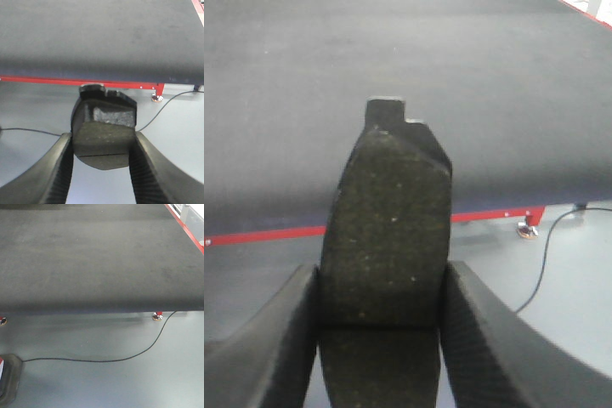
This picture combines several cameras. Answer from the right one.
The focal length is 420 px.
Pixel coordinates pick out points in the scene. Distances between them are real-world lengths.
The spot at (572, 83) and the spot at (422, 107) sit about 32.2 cm from each other.
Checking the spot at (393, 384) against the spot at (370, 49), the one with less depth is the spot at (393, 384).
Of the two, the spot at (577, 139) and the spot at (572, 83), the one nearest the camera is the spot at (577, 139).
